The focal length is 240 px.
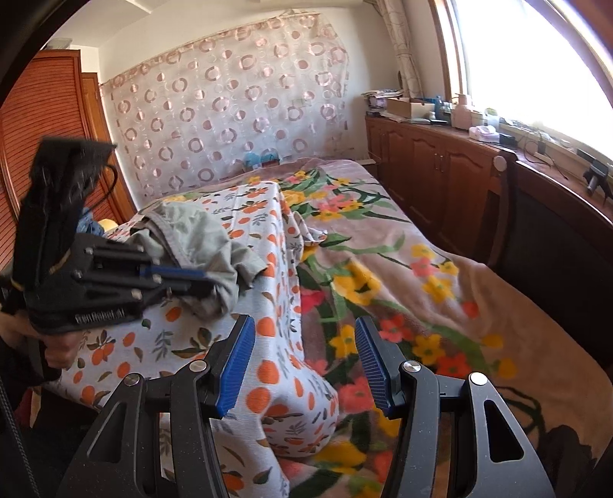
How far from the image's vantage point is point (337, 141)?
1.97 metres

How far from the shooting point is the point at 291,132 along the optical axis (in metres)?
1.90

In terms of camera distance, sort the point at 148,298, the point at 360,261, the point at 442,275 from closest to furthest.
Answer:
the point at 148,298, the point at 442,275, the point at 360,261

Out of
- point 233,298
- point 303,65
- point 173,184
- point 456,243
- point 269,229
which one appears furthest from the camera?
point 173,184

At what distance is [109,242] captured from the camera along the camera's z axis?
15.2 centimetres

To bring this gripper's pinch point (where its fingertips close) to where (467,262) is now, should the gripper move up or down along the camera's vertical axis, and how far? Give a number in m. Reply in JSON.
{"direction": "up", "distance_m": 0.033}

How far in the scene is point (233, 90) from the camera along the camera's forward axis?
1580 millimetres

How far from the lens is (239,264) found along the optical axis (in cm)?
22.7

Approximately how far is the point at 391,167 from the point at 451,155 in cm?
75.8

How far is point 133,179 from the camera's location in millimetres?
1843

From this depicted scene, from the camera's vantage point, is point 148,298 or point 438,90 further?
point 438,90

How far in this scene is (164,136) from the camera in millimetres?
1688

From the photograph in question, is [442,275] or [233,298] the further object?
[442,275]

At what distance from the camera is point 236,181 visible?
4.472 ft

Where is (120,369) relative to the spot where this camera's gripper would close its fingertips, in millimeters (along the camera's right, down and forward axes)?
(-200, 80, 48)

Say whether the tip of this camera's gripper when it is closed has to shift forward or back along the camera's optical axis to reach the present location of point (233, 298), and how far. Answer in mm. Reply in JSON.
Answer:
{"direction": "forward", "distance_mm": 68}

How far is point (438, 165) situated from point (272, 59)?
160.2 cm

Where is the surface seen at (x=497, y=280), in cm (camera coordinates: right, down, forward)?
(44.9, 4.6, 41.5)

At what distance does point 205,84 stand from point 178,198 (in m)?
1.15

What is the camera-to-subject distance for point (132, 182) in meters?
1.86

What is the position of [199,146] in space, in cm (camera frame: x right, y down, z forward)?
(-96.5, -104.9, 182.9)

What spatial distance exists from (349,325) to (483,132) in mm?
1132

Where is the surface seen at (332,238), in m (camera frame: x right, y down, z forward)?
(0.091, -0.072, 0.763)

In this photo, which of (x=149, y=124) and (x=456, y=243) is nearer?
(x=456, y=243)

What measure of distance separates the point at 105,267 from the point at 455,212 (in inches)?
55.56

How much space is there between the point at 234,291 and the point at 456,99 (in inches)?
75.67

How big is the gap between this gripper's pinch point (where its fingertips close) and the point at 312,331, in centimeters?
39.0
